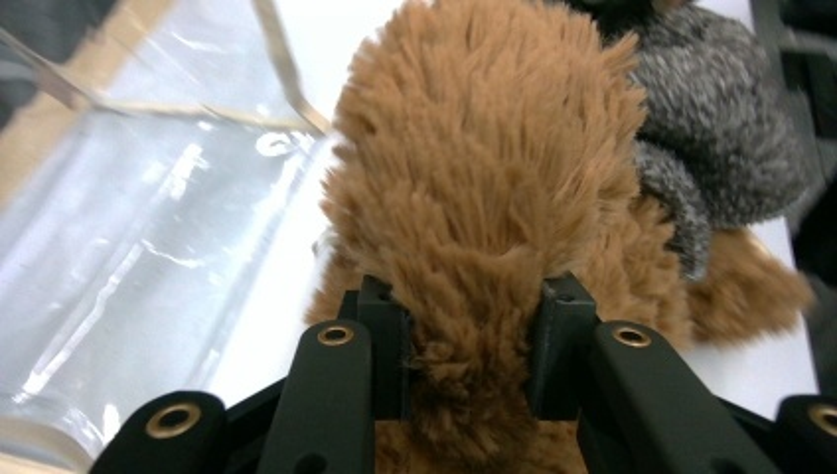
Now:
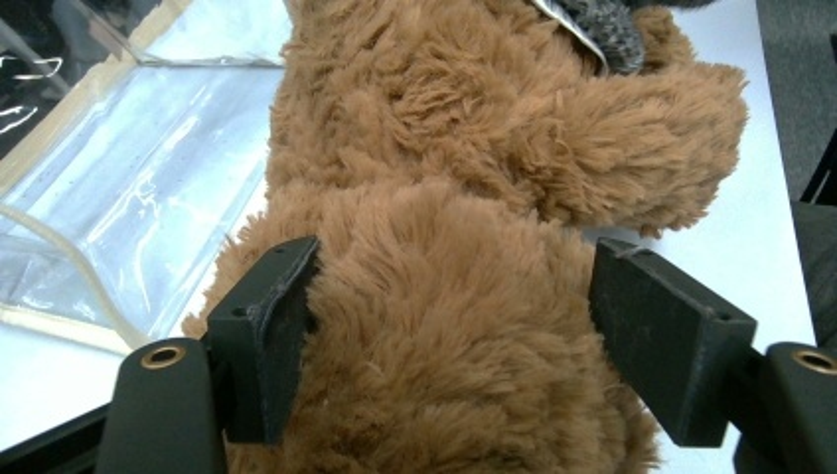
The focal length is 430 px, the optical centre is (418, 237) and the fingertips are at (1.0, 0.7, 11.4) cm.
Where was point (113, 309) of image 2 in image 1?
[82, 457]
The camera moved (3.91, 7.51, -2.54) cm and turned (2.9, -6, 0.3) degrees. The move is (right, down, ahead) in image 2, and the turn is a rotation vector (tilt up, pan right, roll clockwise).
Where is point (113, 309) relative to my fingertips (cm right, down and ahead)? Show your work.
Match in image 1: (82, 457)
Lens distortion: small
Corrected for the turn = (82, 457) rotated by (-2.9, 6, -0.3) degrees = (143, 470)
Shift in y = 470 - 309 = 161 px
Pixels from centre = 470 - 237 = 233 px
Depth = (focal length * move down - pixels from centre * move ahead) / shift = (430 * 7.51 - 233 * (-2.54)) / 161 = (3229.3 - (-591.82)) / 161 = 3821.12 / 161 = 23.7 cm
Right of the camera: about -17.0 cm
Down from the camera: about 4.0 cm
Offset = (right, down, depth) - fingertips = (-17.0, 4.0, 23.7) - (1.0, 0.7, 11.4) = (-18.0, 3.3, 12.3) cm
Is that point where the fingertips would close? no
